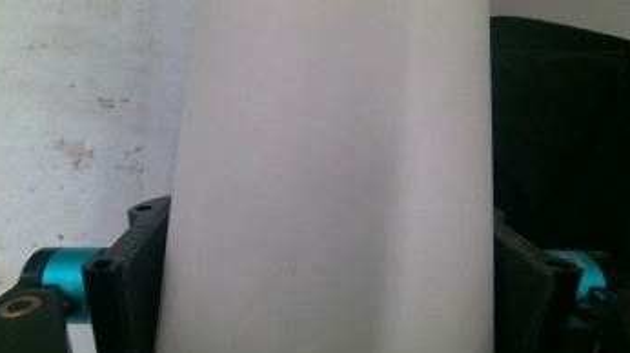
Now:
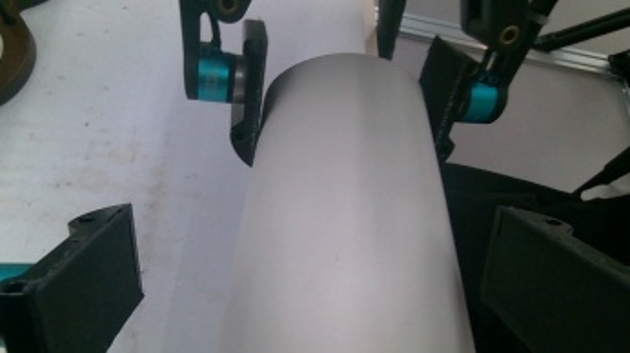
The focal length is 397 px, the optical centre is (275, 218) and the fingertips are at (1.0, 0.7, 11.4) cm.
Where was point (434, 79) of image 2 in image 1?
out of view
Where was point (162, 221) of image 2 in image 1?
[158, 88]
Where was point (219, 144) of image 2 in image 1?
out of view
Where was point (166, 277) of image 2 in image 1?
[166, 153]
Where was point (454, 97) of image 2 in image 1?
out of view
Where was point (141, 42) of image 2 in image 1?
out of view
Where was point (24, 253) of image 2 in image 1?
[7, 131]
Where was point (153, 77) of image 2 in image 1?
out of view
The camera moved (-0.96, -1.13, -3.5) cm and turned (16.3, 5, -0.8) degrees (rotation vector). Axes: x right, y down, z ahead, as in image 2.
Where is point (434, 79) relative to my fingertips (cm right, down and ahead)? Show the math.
Same point in image 1: out of view, so can't triangulate
Depth by eye ≈ 13.5 cm
Right of the camera = (x - centre x) * depth / focal length = (434 - 275) * 13.5 / 397 = 5.4 cm
Down from the camera = (y - centre y) * depth / focal length = (79 - 218) * 13.5 / 397 = -4.7 cm
From the fingertips = (right, down, depth) - fingertips = (5.4, -4.7, 13.5) - (1.0, 0.7, 11.4) = (4.4, -5.4, 2.1) cm
If I closed now, would that point be between the fingertips? no
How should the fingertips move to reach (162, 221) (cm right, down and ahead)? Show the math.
Same point in image 1: (158, 88)
Lens distortion: small
Without the rotation = (158, 88) rotated by (-16.3, -5, 0.8) degrees = (127, 202)
Shift in x = 127 - 162 = -35 px
Pixels from centre = 127 - 275 = -148 px
Depth = (focal length * move right - pixels from centre * move ahead) / shift = (397 * (-0.96) - (-148) * (-3.5)) / (-35) = (-381.12 - 518) / (-35) = -899.12 / (-35) = 25.7 cm
Right of the camera = (x - centre x) * depth / focal length = (162 - 275) * 25.7 / 397 = -7.3 cm
Down from the camera = (y - centre y) * depth / focal length = (221 - 218) * 25.7 / 397 = 0.2 cm
From the fingertips = (right, down, depth) - fingertips = (-7.3, 0.2, 25.7) - (1.0, 0.7, 11.4) = (-8.3, -0.5, 14.3) cm
If I closed now, would that point be between the fingertips? no
